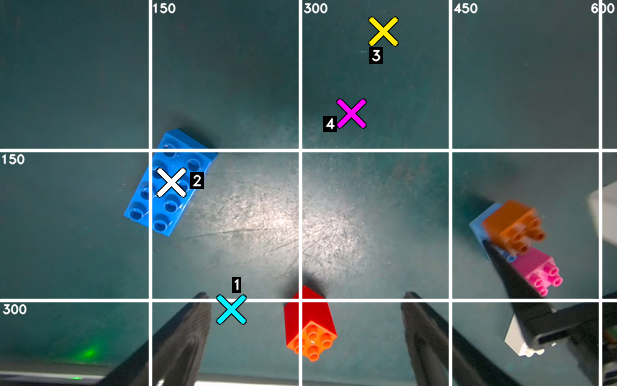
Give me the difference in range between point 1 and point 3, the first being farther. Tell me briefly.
5.3 cm behind.

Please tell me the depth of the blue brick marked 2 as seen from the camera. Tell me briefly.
About 14.3 cm from the camera.

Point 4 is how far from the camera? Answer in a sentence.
Its depth is about 16.5 cm.

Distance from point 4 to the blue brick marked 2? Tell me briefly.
About 13.5 cm apart.

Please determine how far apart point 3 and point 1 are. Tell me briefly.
~25.0 cm

